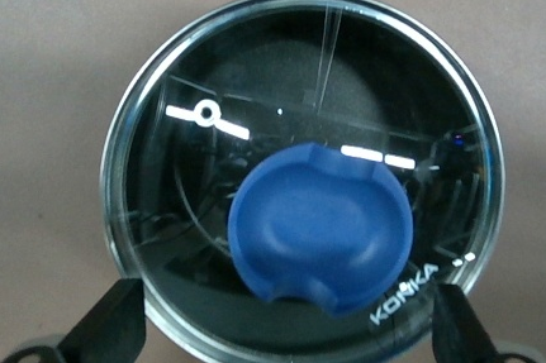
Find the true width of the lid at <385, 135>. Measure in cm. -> 17.2 centimetres.
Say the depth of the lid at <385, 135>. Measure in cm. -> 24.6 centimetres.
